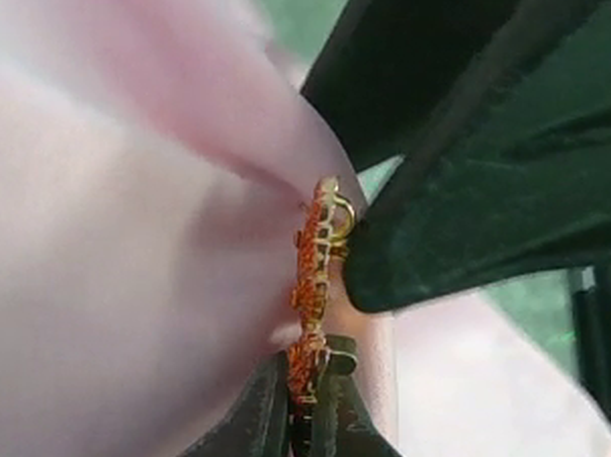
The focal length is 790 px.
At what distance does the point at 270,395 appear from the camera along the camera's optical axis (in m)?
0.120

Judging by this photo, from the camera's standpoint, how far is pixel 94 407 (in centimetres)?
17.1

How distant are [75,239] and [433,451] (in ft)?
0.547

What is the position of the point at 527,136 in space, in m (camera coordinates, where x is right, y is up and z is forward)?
(0.033, 0.014, 0.118)

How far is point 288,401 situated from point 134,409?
0.217 feet

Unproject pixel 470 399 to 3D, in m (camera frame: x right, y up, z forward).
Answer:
(0.068, -0.070, 0.319)

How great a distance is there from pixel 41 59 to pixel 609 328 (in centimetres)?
38.4

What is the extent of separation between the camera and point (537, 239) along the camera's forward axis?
0.426 ft

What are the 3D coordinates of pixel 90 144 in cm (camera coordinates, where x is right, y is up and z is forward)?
(-4.9, 1.9, 18.5)

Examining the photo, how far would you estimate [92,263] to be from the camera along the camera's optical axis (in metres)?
0.178

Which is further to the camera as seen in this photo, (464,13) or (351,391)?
(464,13)

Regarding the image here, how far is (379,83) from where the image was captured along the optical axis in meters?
0.161

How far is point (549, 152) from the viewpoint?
0.120 meters

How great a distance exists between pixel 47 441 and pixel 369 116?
0.095 meters

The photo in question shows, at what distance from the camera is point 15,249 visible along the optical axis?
170mm

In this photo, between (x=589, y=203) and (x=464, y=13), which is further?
(x=464, y=13)

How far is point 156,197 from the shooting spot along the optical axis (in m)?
0.186

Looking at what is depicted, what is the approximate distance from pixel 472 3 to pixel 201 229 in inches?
2.99

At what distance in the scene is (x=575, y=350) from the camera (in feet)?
1.457
